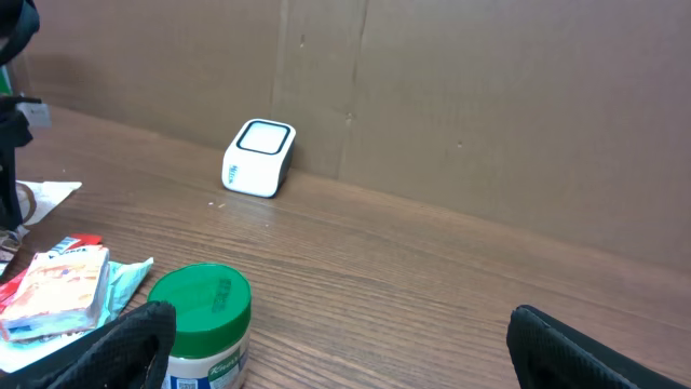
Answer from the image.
<question>I want the one farther from the camera, the point at (302, 219) or the point at (218, 23).
a. the point at (218, 23) b. the point at (302, 219)</question>
<answer>a. the point at (218, 23)</answer>
<question>Tell me the distance from the camera to the point at (618, 78).
a. 28.4 inches b. 18.9 inches</question>
<answer>b. 18.9 inches</answer>
<question>Estimate the true distance between the point at (302, 219) and the point at (618, 78).
a. 9.5 inches b. 4.7 inches c. 19.0 inches</question>
<answer>c. 19.0 inches</answer>
<question>Tell me the depth offset from the point at (419, 365) to the point at (451, 257).
a. 13.4 inches b. 6.7 inches</question>
<answer>b. 6.7 inches</answer>
<question>Compute the depth of the point at (447, 74) in camera coordinates.
a. 54.5 inches b. 13.4 inches c. 21.3 inches d. 34.1 inches</question>
<answer>c. 21.3 inches</answer>
